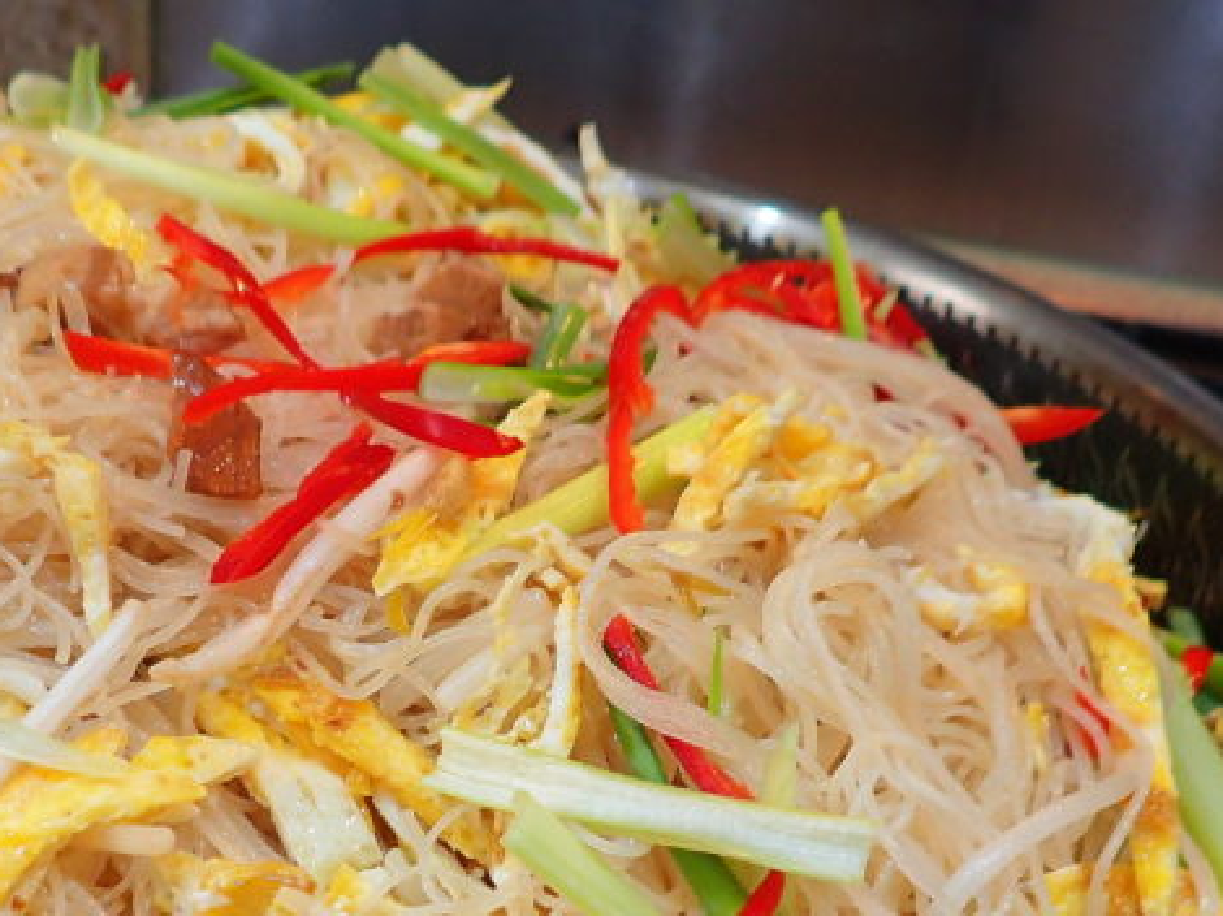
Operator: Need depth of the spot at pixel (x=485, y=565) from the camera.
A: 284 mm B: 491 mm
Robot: A
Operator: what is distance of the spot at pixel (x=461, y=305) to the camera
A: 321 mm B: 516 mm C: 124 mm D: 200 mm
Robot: A
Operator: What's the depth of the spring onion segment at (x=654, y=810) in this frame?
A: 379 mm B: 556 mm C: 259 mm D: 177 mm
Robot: C
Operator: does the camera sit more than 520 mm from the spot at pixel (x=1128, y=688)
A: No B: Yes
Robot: A
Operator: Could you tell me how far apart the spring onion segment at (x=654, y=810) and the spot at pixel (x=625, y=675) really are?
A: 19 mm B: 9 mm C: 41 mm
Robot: A
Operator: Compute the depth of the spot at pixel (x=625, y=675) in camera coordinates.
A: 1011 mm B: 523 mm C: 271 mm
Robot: C
